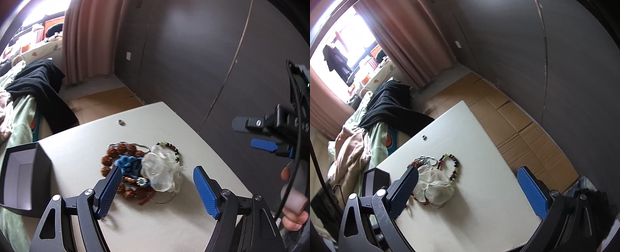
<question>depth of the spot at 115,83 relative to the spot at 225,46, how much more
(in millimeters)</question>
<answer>About 955 millimeters.</answer>
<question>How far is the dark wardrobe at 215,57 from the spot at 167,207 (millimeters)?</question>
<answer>About 631 millimeters.</answer>
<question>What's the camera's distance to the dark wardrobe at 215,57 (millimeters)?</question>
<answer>About 477 millimeters.</answer>
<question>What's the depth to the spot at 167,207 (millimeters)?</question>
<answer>About 159 millimeters.</answer>
